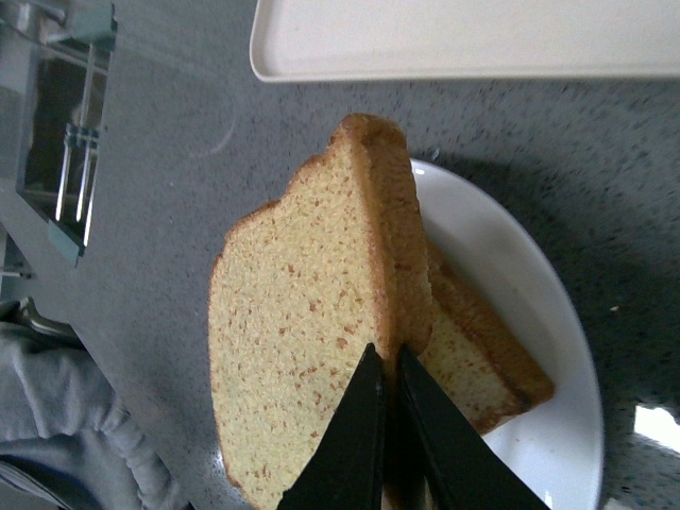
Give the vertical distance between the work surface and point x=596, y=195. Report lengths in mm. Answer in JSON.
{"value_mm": 0}
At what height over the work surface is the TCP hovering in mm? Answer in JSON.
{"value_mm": 103}
